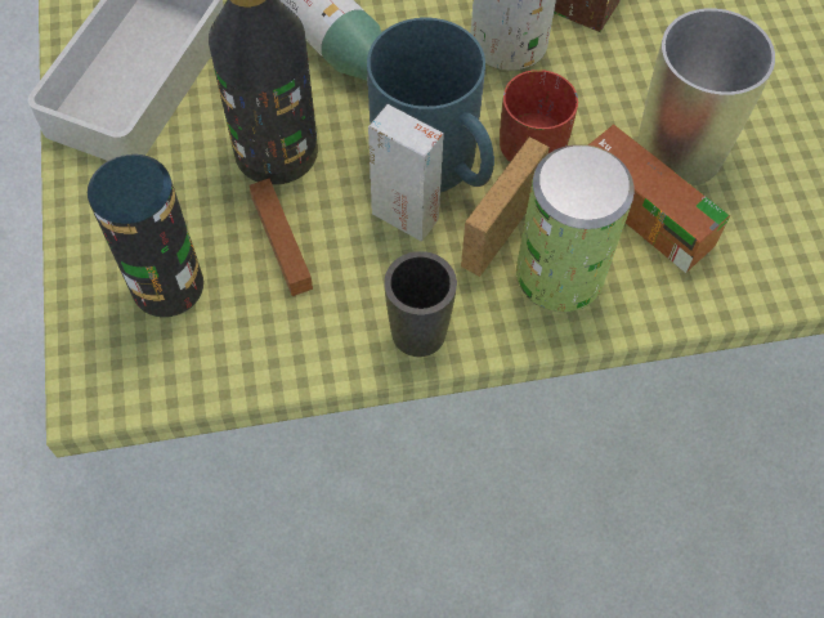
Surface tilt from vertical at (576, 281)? approximately 0°
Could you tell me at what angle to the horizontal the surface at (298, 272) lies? approximately 1°
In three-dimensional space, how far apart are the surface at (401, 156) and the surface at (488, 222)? approximately 8 cm
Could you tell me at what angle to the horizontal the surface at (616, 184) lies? approximately 0°
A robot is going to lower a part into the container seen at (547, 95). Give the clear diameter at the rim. approximately 5 cm
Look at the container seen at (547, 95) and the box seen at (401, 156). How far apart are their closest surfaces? approximately 8 cm
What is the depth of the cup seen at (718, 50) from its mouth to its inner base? approximately 11 cm
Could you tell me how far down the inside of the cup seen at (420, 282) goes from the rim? approximately 7 cm
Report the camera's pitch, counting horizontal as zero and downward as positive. approximately 62°
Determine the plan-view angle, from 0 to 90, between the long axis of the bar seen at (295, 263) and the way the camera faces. approximately 23°
